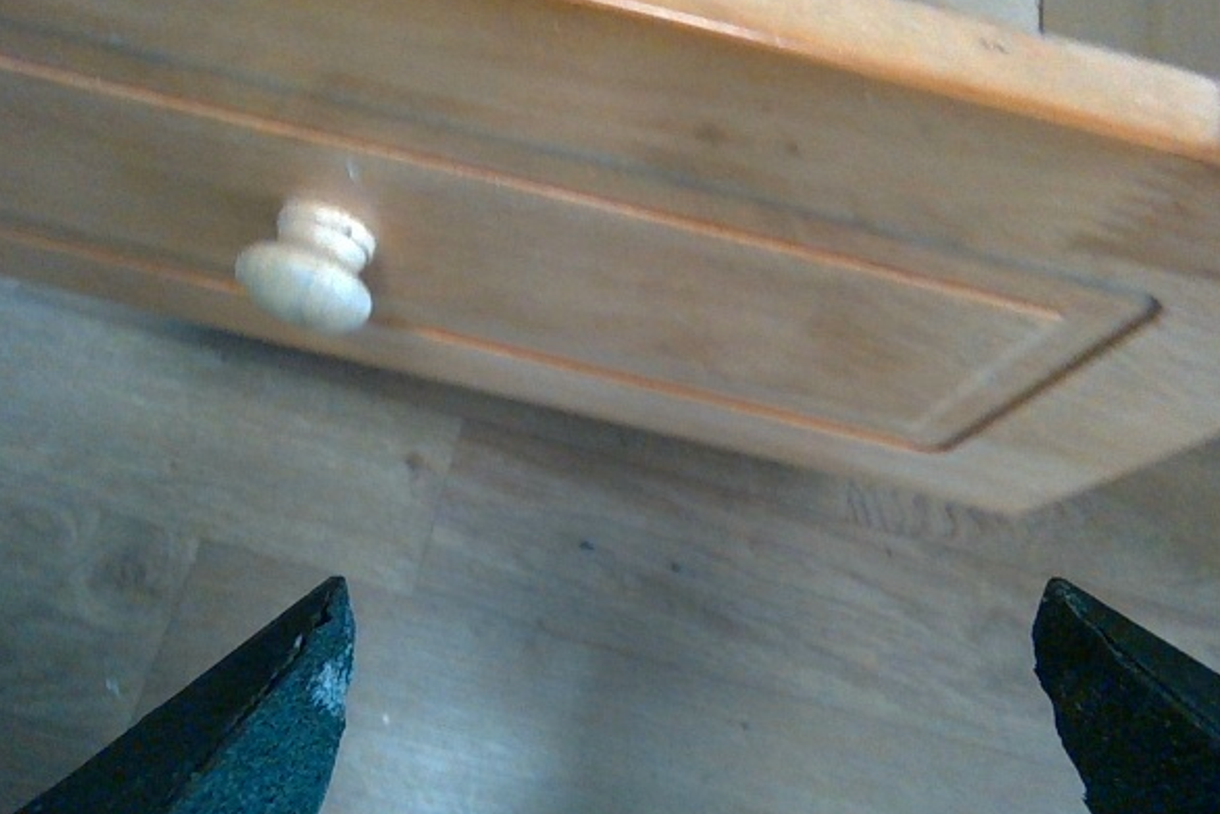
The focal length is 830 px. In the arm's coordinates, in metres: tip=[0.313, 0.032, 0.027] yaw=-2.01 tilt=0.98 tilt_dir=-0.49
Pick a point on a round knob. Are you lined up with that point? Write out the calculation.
Round knob: at (300, 277)
Spot straight below the gripper: (566, 762)
Gap right in the picture ~ -0.065 m
Gap up in the picture ~ 0.066 m
Picture right, in the arm's axes = (cos(yaw), sin(yaw)) = (cos(-2.01), sin(-2.01)) = (-0.425, -0.905)
Picture up, in the arm's axes = (-sin(yaw), cos(yaw)) = (0.905, -0.425)
Move = gap right * picture right + gap up * picture up = -0.065 * (-0.425, -0.905) + 0.066 * (0.905, -0.425) = (0.087, 0.031) m
Target = tip + move = (0.313, 0.032) + (0.087, 0.031) = (0.400, 0.063) m
Length of the move = sqrt(0.087**2 + 0.031**2) = 0.092 m
Lined up (within 0.02 m)? 0.092 >= 0.02, so no
